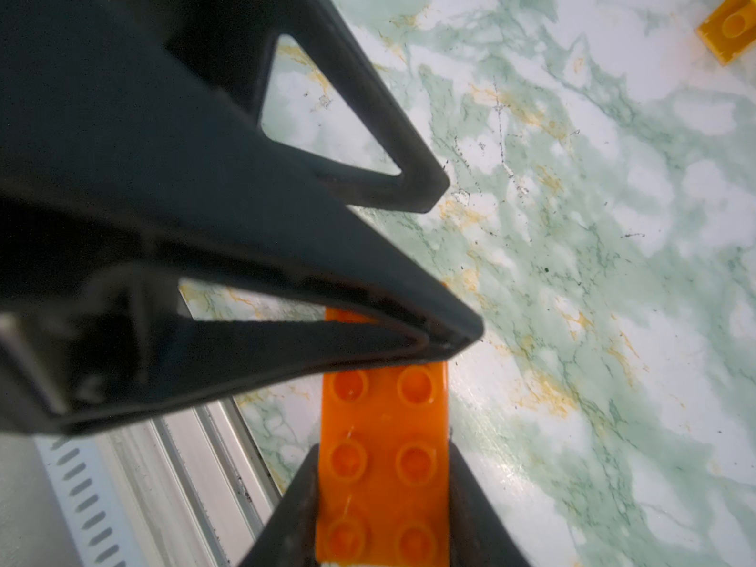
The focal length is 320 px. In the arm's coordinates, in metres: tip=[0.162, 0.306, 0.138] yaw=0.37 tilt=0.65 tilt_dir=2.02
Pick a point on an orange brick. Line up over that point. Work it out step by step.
Orange brick: at (384, 461)
Where the gripper would land: (389, 464)
Gap right in the picture ≈ -0.001 m
Gap up in the picture ≈ 0.007 m
Picture right, in the arm's axes = (cos(yaw), sin(yaw)) = (cos(0.37), sin(0.37)) = (0.932, 0.362)
Picture up, in the arm's axes = (-sin(yaw), cos(yaw)) = (-0.362, 0.932)
Move = gap right * picture right + gap up * picture up = -0.001 * (0.932, 0.362) + 0.007 * (-0.362, 0.932) = (-0.003, 0.006) m
New position = tip + move = (0.162, 0.306) + (-0.003, 0.006) = (0.159, 0.312) m
Length of the move = sqrt((-0.003)^2 + 0.006^2) = 0.007 m
Already lined up (within 0.02 m)? 0.007 < 0.02, so yes
